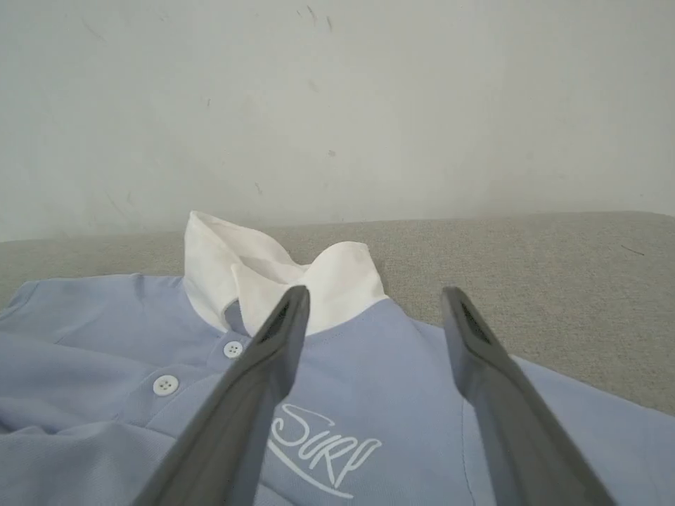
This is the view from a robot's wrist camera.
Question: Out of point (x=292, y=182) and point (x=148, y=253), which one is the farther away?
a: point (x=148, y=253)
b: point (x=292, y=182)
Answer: b

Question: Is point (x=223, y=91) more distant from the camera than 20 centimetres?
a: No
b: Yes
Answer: b

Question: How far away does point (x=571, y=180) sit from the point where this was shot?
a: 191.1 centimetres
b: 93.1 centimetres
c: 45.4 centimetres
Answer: c

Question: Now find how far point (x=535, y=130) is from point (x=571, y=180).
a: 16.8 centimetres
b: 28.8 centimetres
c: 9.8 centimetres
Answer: c

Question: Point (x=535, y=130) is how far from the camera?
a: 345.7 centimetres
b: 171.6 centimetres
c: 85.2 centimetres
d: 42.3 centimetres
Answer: d

